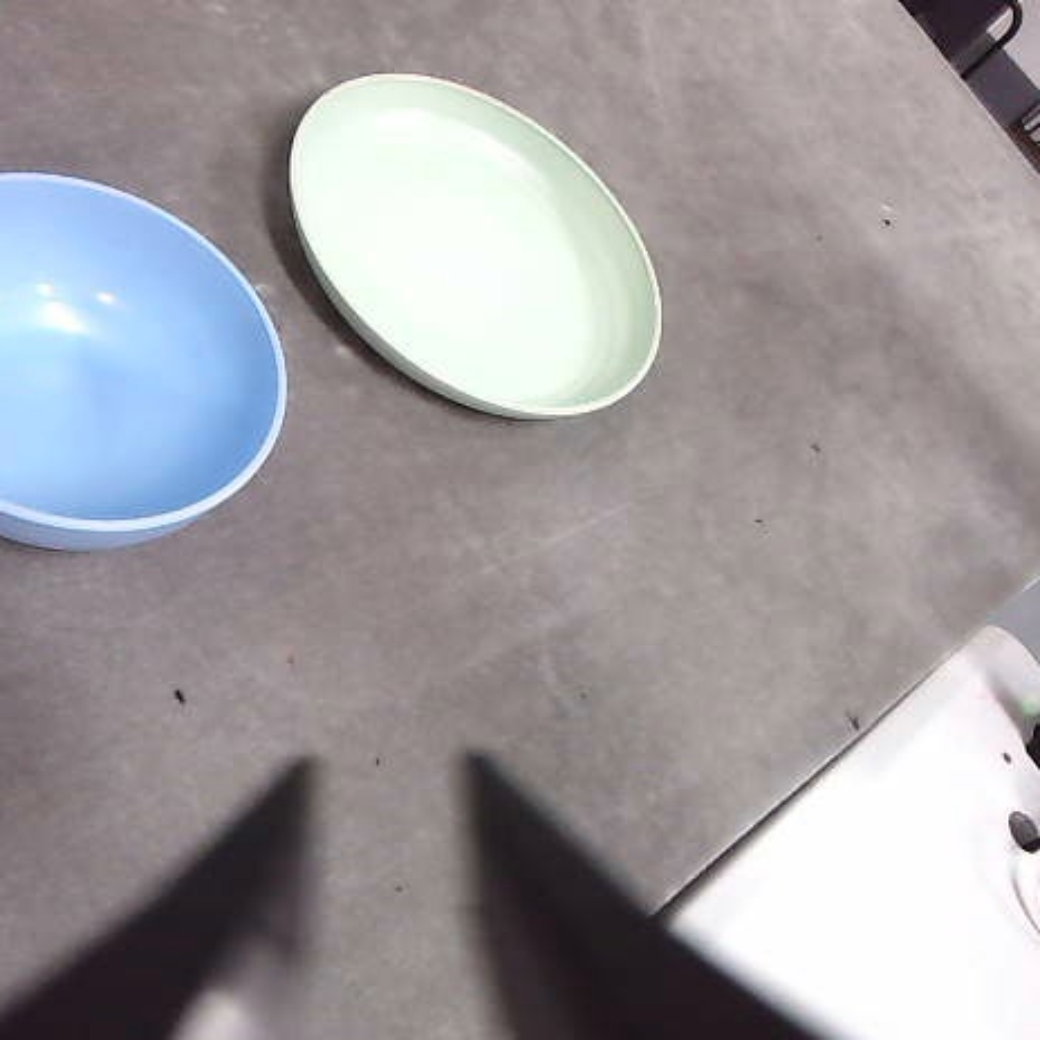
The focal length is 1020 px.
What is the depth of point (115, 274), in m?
0.373
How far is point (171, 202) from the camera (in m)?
0.442
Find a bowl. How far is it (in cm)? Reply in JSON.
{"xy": [66, 361], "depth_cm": 37.0}
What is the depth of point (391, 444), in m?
0.435
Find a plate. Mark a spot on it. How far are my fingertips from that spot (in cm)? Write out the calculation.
Where the fingertips would meet: pixel (401, 783), depth ≈ 12.3 cm
Plate: pixel (471, 245), depth ≈ 51.1 cm
Forward = object depth - fingertip depth = 51.1 - 12.3 = 38.8 cm
Right of the fingertips ≈ 3.8 cm
Down from the fingertips ≈ -17.7 cm
Straight-line distance = sqrt(forward^2 + right^2 + down^2) = sqrt(38.8^2 + 3.8^2 + (-17.7)^2) = 42.8 cm
